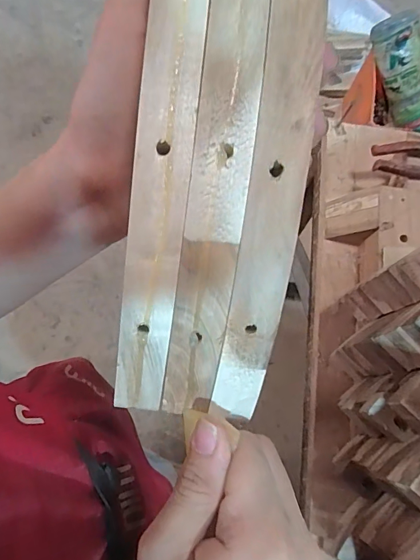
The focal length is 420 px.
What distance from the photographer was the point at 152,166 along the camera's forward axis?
0.143 meters

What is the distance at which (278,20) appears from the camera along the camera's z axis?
14.9cm

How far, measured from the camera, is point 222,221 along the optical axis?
14.7 cm

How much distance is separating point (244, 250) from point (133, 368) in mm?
64

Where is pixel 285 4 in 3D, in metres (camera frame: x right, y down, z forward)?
(0.025, -0.092, 0.151)

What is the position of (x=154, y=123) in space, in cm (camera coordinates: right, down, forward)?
(-1.9, -5.1, 14.2)

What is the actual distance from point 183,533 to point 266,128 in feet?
0.480

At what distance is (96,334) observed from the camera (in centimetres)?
129.4

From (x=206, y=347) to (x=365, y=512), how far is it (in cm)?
34.2

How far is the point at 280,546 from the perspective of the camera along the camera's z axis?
13.4 cm

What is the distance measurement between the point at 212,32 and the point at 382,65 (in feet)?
2.082

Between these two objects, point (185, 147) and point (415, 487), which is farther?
point (415, 487)

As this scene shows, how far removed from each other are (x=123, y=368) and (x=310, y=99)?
118 millimetres

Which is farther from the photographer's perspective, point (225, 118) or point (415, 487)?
point (415, 487)

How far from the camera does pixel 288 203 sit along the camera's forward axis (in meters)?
0.149

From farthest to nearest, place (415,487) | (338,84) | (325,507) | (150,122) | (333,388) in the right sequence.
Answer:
(338,84) → (333,388) → (325,507) → (415,487) → (150,122)

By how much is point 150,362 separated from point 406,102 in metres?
0.690

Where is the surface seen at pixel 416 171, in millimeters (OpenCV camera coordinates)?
(264, -137, 574)

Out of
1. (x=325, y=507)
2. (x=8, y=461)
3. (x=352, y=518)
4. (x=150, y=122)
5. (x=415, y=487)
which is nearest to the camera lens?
(x=150, y=122)

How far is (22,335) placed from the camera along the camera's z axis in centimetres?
130.8

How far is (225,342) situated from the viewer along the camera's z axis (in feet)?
0.519

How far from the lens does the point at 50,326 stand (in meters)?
1.311

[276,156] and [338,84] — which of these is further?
[338,84]
